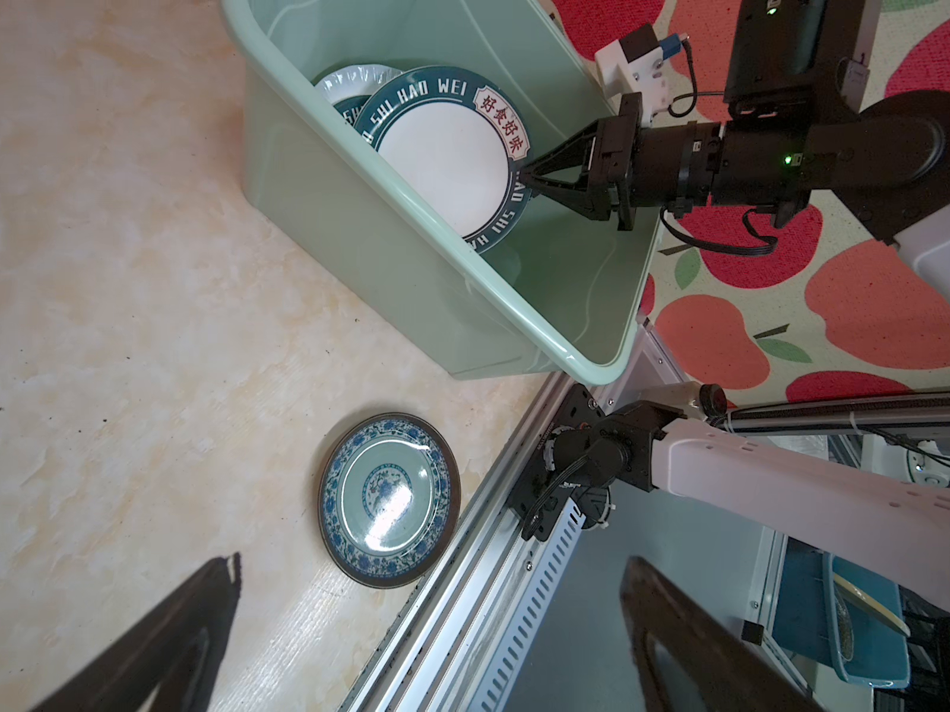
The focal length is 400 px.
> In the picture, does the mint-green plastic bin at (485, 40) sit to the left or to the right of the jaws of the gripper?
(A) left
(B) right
(B) right
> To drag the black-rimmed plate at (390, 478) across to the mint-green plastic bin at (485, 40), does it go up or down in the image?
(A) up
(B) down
(A) up
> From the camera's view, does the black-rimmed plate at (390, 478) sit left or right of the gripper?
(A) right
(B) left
(B) left
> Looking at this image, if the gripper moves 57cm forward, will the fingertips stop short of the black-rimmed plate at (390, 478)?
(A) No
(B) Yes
(A) No
